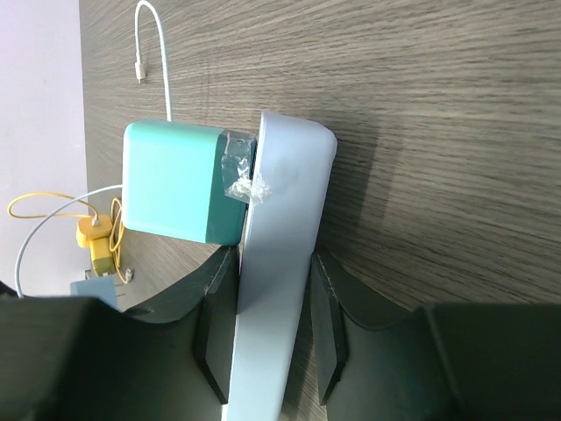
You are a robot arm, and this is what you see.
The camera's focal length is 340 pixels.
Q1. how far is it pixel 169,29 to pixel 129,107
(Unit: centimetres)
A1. 14.1 cm

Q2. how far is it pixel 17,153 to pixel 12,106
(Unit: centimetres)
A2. 8.2 cm

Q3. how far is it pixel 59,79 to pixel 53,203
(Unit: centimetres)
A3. 23.9 cm

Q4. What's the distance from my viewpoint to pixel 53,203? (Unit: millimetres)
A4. 678 mm

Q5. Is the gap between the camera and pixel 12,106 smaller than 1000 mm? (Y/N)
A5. Y

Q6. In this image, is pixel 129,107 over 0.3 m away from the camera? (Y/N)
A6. Y

